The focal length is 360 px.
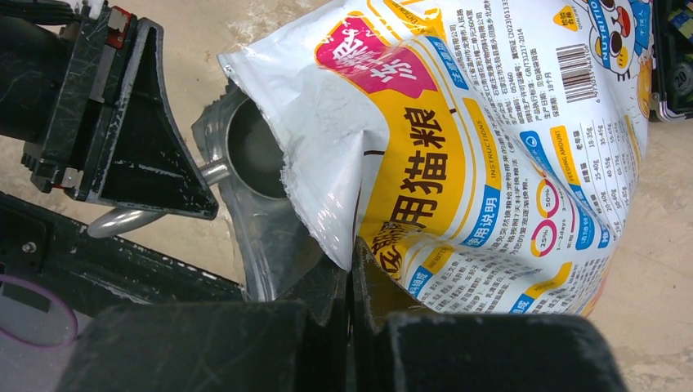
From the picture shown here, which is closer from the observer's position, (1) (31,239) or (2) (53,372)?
(1) (31,239)

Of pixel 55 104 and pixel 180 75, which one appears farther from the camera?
pixel 180 75

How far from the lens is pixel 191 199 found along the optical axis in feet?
0.758

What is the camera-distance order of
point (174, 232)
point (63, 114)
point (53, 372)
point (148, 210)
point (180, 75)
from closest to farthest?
point (63, 114), point (148, 210), point (180, 75), point (174, 232), point (53, 372)

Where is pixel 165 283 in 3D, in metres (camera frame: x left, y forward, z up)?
(0.224, 0.421, -0.099)

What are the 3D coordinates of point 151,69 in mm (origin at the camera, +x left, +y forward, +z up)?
(111, 193, 72)

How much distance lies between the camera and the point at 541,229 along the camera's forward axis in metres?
0.167

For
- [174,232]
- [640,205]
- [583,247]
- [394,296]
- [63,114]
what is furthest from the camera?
[174,232]

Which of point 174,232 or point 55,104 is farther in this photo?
point 174,232

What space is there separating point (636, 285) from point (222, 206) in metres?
0.441

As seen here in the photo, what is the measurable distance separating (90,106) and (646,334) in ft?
1.652

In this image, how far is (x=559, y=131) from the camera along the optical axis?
180 millimetres

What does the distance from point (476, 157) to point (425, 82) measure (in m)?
0.039

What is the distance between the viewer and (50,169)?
0.164m

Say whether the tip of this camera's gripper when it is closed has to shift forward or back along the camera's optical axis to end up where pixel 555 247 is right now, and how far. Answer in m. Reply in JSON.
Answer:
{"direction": "forward", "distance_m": 0.025}

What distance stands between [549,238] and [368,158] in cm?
10.4

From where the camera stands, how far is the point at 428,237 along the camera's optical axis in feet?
0.509

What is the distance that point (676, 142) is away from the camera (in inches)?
12.95

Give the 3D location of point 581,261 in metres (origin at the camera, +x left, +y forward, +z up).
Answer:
(-0.119, 0.184, -0.032)

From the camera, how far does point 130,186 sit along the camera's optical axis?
200 millimetres

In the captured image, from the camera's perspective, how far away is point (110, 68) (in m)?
0.179

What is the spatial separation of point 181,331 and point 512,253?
0.163 m

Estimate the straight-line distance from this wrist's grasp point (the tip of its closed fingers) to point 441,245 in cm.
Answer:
4.4

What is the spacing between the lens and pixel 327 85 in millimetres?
144

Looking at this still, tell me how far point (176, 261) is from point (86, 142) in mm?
269

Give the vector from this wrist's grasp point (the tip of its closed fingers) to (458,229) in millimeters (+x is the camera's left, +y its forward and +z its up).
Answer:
(-47, 3, 14)

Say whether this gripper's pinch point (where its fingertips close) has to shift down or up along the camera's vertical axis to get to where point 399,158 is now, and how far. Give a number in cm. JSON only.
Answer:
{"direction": "up", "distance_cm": 4.2}
